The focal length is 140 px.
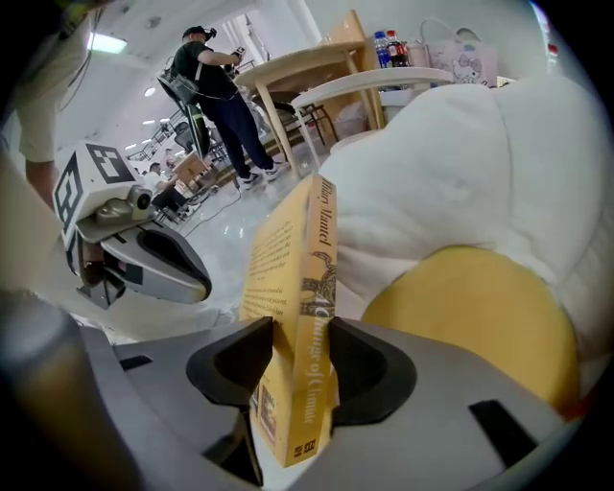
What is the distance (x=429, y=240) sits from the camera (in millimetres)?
139

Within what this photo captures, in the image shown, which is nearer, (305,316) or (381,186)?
(305,316)

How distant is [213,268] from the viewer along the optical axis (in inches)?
30.69

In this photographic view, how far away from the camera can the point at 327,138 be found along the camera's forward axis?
1.318 meters

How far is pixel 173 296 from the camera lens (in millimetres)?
105

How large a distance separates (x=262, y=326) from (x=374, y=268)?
4.98 inches

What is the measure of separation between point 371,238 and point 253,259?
139 mm

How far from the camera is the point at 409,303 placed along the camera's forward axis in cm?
12.6

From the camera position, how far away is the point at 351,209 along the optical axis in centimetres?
16.9

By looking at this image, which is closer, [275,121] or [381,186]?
[381,186]

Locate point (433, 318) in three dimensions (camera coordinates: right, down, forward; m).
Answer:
(0.128, 0.070, 0.108)

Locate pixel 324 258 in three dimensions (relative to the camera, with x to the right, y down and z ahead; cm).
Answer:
(1.4, 0.7, 10.1)

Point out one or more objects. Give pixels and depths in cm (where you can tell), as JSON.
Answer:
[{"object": "book", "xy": [287, 279], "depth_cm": 10.5}, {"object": "yellow cushion", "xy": [469, 315]}]

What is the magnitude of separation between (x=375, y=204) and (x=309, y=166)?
1.139 m

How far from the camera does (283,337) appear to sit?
0.092 metres

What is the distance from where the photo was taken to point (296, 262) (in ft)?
0.337

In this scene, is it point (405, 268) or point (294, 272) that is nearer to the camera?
point (294, 272)

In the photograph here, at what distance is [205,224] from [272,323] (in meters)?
1.555
